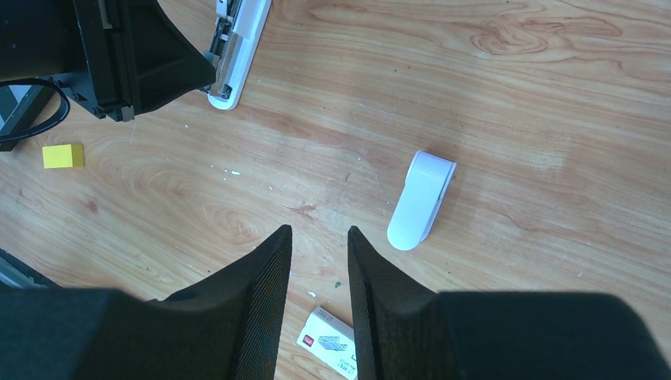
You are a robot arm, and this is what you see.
What's the depth to the small yellow block seen at (63, 155)? In centimeters, please.
37.1 centimeters.
What's the depth to the tiny white box seen at (332, 344)? In centimeters, please.
26.5 centimeters.
What's the depth to the stapler seen at (238, 40)? In centimeters, please.
27.3 centimeters.
What's the depth to the point at (268, 199)? In centimeters, please.
29.6 centimeters.
What's the depth to the point at (137, 247)? In centimeters, please.
35.8 centimeters.
What's the depth to the point at (456, 33)? In centimeters, please.
23.3 centimeters.
Depth comparison between the point at (24, 241) and the point at (559, 209): which is farther?
The point at (24, 241).
From this vantage point, how far off is the point at (641, 20)? In centimeters, please.
19.7 centimeters.
